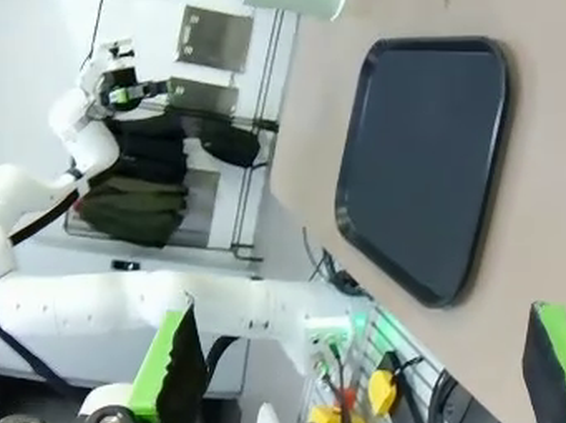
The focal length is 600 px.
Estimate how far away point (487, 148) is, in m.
0.537
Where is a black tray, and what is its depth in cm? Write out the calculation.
Location: (420, 160)
Edges: (395, 280), (446, 38)
Size in pixels = sqrt((446 - 395)**2 + (280 - 38)**2) = 247 px
Physical size ~ 26.4 cm
Depth = focal length * physical size / size in pixels = 600 * 26.4 / 247 = 64.1 cm
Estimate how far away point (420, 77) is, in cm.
67.5
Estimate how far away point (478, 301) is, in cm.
51.3
